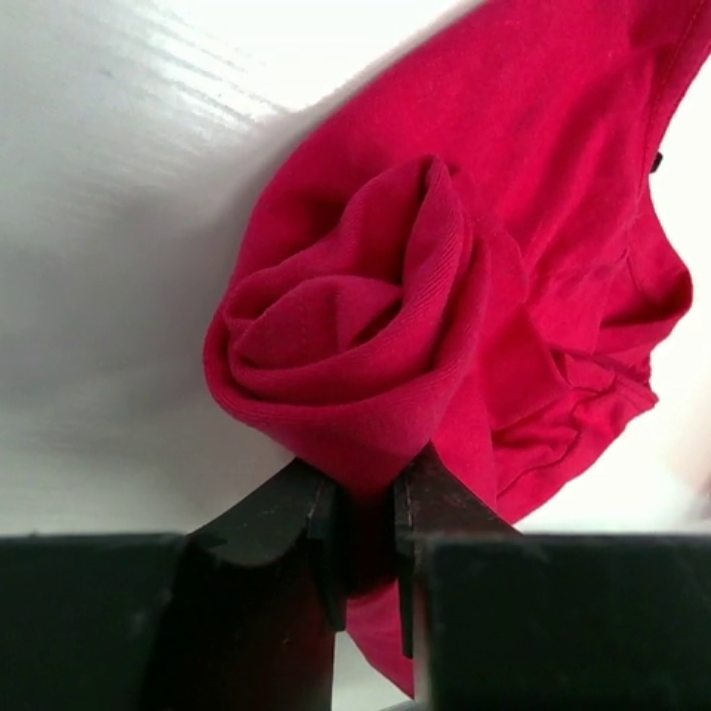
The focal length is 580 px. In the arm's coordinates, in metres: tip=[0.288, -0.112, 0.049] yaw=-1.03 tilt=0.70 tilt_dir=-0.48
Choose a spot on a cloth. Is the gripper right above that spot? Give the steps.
Cloth: at (394, 326)
Spot straight below the gripper: (303, 362)
Error right in the image ~ -0.007 m (measured in the arm's xy plane; from this camera angle, the point appears right of the landing spot)
Error up in the image ~ 0.039 m
Image right, in the arm's axes = (cos(yaw), sin(yaw)) = (cos(-1.03), sin(-1.03)) = (0.515, -0.857)
Image up, in the arm's axes = (-sin(yaw), cos(yaw)) = (0.857, 0.515)
Move = error right * image right + error up * image up = -0.007 * (0.515, -0.857) + 0.039 * (0.857, 0.515) = (0.030, 0.026) m
Goal = tip + move = (0.288, -0.112) + (0.030, 0.026) = (0.318, -0.086) m
Distance to move = sqrt(0.030**2 + 0.026**2) = 0.040 m
Lined up (within 0.02 m)? 0.040 >= 0.02, so no
